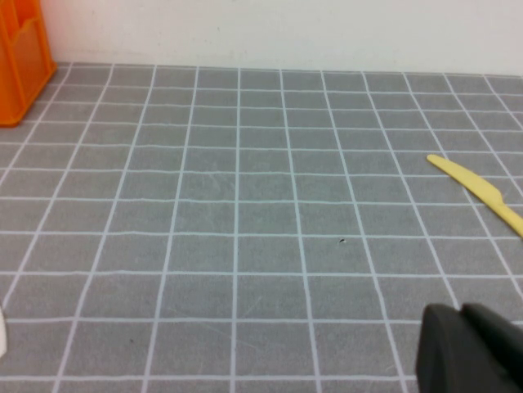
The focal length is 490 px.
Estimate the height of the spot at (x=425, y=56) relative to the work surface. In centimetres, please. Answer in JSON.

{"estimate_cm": 2.0}

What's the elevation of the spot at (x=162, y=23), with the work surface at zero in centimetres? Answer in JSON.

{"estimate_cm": 4.8}

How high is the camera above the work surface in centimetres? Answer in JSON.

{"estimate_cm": 25.6}

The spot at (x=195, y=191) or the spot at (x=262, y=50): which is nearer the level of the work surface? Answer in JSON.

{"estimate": "spot at (x=195, y=191)"}

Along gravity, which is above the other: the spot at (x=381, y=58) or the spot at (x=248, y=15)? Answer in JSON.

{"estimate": "spot at (x=248, y=15)"}

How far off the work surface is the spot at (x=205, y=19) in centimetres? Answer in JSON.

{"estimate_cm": 5.5}

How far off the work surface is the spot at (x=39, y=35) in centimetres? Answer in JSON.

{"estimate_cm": 5.2}

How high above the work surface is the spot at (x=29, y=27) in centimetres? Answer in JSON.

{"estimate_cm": 6.7}

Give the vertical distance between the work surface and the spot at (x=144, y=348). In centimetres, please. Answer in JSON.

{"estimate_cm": 0.0}

